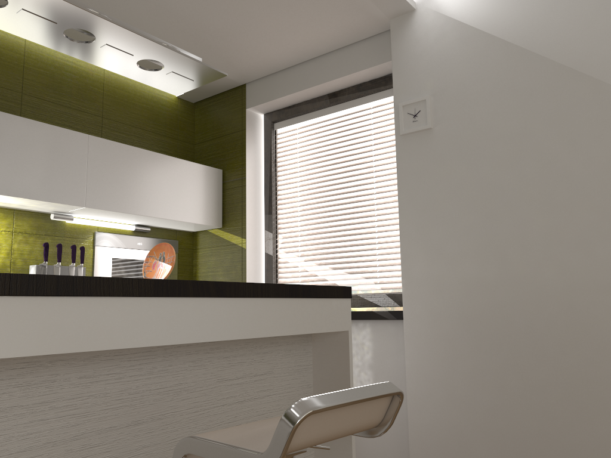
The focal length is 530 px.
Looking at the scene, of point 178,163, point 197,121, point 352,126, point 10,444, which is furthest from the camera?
point 352,126

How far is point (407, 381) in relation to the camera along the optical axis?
8.95 ft

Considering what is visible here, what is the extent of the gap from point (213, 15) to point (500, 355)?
2.33 m

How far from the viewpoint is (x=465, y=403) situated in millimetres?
2535

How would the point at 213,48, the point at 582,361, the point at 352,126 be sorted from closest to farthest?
the point at 582,361 < the point at 213,48 < the point at 352,126

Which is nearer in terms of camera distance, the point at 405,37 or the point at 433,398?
the point at 433,398

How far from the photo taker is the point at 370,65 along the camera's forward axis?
3.22 meters

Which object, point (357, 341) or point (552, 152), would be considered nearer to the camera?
point (552, 152)

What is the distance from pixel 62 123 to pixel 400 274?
2.29m

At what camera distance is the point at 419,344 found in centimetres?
271

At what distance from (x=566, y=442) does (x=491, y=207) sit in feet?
3.54

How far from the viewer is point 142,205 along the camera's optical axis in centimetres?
332

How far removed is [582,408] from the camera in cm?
223

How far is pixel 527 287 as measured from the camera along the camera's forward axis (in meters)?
2.42

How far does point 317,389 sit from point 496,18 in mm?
2013

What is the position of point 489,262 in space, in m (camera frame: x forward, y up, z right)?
(2.54, -0.16, 0.88)

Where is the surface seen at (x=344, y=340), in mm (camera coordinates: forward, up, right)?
(2354, -498, 174)

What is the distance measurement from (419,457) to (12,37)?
10.7 ft

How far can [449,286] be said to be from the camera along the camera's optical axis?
2645mm

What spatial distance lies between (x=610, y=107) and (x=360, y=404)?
184 cm

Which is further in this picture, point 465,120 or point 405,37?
point 405,37

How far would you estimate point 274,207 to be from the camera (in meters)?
3.80

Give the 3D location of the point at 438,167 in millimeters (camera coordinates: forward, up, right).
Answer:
(2748, 318, 693)
